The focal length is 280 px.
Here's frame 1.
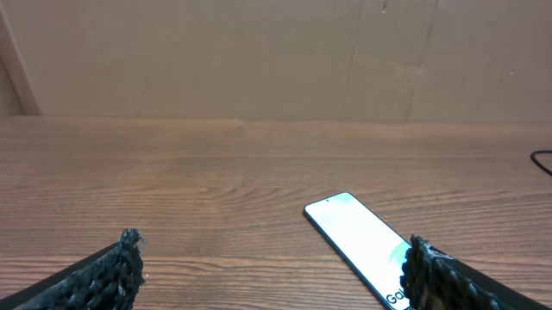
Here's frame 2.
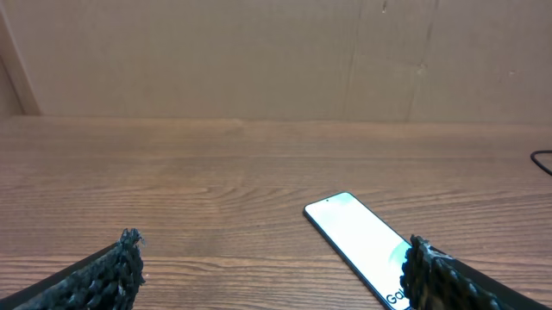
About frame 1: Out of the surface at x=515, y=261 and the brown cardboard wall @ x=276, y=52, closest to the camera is the surface at x=515, y=261.
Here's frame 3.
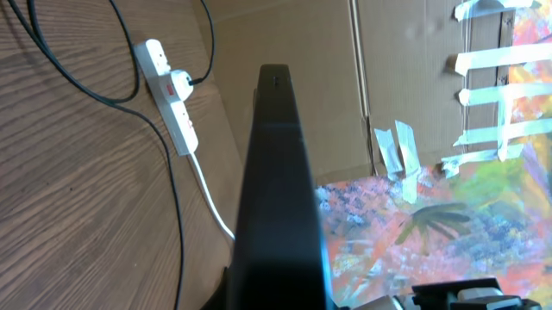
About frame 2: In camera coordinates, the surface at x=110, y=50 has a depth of 0.550 metres.
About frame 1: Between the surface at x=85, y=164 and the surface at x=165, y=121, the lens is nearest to the surface at x=85, y=164.
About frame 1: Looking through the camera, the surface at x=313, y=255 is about 0.304 metres away.
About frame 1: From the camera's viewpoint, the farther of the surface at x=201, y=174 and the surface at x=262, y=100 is the surface at x=262, y=100.
